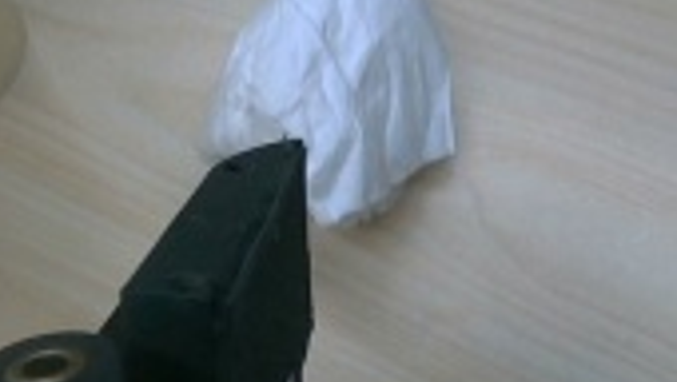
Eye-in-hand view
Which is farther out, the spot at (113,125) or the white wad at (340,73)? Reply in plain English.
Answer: The spot at (113,125) sits farther back.
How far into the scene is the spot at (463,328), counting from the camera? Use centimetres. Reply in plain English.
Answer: It's about 19.1 cm away.
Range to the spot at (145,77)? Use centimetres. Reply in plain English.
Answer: About 23.0 cm.
